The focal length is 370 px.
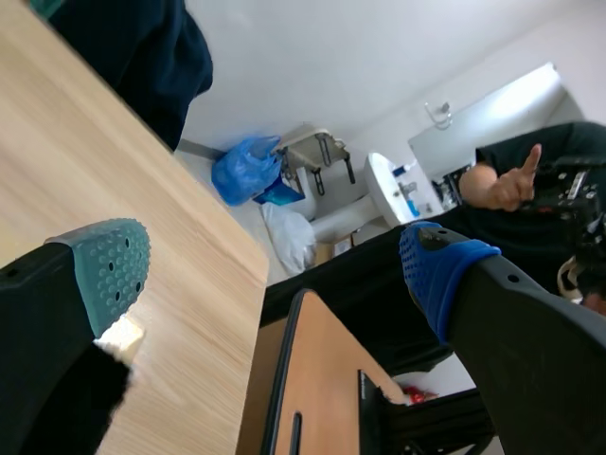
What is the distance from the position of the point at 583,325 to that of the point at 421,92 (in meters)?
2.437

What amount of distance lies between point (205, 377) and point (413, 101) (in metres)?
2.286

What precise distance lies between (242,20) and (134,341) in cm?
130.8

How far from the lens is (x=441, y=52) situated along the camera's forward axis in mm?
1929

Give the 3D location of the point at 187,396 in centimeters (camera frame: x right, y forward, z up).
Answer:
(-13.3, 40.1, -18.7)

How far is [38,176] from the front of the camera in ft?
1.200

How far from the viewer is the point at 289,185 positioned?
2.198 m

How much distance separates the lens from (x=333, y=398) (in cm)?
64.2

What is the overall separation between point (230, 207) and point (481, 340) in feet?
6.550

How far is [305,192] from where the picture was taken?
2.377 meters

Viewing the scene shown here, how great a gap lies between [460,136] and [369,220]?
0.863 metres

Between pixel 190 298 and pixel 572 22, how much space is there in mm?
2466

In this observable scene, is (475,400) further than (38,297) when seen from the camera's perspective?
Yes

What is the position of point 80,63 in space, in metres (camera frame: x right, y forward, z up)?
(-0.302, 0.482, 0.214)

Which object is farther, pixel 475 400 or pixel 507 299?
pixel 475 400

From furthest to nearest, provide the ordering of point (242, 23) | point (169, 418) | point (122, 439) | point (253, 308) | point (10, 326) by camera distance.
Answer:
point (242, 23) → point (253, 308) → point (169, 418) → point (122, 439) → point (10, 326)

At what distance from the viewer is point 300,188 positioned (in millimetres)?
2316

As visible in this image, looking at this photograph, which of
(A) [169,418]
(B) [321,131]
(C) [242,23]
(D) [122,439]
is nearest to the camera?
(D) [122,439]

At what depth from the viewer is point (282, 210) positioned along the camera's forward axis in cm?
229.3

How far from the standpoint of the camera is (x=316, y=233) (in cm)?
242.9

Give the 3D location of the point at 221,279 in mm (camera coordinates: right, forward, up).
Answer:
(-126, 533, -77)

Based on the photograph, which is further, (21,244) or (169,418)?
(169,418)

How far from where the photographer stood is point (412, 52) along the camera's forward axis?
72.27 inches
